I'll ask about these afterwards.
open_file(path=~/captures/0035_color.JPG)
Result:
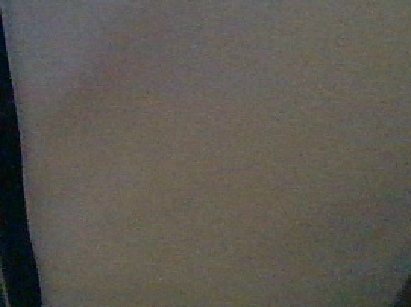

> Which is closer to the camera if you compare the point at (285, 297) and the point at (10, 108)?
point at (10, 108)
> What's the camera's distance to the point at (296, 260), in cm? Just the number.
40.0
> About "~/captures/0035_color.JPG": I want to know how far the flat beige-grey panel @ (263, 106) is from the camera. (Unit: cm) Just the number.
33.6
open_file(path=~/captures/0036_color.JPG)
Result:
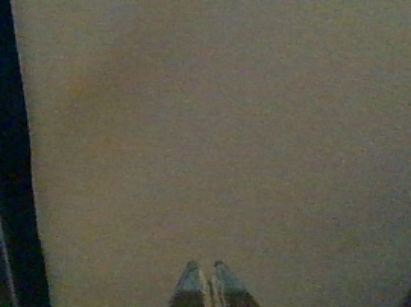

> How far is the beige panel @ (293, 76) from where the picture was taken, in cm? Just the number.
32.5
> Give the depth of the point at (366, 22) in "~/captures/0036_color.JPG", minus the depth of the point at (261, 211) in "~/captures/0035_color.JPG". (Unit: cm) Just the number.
-6.6
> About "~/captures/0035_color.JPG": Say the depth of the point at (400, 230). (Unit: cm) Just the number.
39.0
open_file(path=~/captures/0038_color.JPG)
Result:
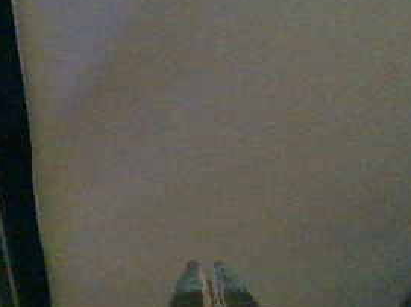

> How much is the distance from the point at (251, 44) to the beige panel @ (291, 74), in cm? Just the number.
2.8
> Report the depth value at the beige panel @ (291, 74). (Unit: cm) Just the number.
32.5
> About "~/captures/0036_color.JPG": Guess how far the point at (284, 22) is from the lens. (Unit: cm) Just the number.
30.9
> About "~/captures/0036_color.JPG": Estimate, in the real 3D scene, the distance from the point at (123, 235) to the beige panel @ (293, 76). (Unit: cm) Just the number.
14.8
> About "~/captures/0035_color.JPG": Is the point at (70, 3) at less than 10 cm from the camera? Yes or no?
No.
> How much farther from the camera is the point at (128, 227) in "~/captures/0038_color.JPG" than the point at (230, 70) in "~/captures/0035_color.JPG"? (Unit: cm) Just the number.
5.8
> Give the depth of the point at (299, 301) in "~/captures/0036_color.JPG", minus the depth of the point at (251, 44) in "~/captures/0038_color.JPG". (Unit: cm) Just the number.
10.5
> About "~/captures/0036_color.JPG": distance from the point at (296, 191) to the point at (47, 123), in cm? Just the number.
15.2
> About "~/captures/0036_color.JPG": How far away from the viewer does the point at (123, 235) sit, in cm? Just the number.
38.4
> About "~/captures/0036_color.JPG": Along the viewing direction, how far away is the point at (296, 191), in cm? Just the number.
36.8
